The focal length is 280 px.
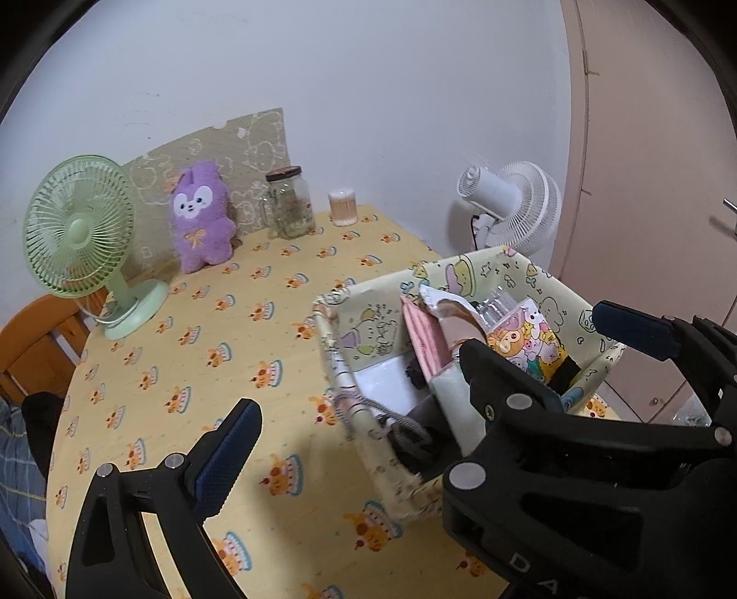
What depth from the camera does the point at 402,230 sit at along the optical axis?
52.0 centimetres

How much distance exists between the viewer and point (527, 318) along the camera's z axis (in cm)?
17.7

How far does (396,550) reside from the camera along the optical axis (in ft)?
0.50

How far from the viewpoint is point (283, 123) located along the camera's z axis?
49.1 centimetres

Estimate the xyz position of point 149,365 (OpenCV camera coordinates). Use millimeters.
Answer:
(-314, 61, 307)

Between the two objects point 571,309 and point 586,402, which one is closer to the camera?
point 586,402

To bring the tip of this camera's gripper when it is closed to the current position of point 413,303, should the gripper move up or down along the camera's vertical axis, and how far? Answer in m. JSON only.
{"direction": "up", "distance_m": 0.049}

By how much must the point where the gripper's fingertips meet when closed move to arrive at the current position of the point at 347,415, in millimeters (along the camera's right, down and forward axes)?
(-12, 13, 9)

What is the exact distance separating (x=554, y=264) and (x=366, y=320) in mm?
1251

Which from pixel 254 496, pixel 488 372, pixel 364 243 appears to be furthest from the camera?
pixel 364 243

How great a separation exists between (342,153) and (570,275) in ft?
3.53

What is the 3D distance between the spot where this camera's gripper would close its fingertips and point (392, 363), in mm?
135

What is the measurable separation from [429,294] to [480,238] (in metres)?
0.58

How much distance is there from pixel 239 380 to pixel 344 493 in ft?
0.55

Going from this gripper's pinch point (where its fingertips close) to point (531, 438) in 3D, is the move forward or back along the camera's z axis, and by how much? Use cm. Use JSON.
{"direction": "back", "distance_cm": 7.5}

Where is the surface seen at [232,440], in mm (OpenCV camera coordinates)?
(-48, 41, 84)

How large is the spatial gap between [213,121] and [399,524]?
0.72m

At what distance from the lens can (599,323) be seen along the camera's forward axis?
0.397ft

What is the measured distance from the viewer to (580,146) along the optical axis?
2.327 feet

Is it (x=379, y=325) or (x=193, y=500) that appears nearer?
(x=193, y=500)

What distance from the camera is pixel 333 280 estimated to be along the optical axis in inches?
16.05

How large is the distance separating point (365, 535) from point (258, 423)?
13.2 centimetres

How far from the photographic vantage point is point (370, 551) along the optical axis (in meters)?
0.15

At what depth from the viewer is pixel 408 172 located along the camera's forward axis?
68.1 cm

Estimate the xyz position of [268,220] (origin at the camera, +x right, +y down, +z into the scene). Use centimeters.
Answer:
(-24.8, -24.3, 61.8)

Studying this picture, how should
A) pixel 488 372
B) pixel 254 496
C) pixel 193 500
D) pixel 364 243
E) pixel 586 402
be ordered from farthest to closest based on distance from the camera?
1. pixel 364 243
2. pixel 254 496
3. pixel 586 402
4. pixel 488 372
5. pixel 193 500

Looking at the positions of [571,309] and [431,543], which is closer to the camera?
[431,543]
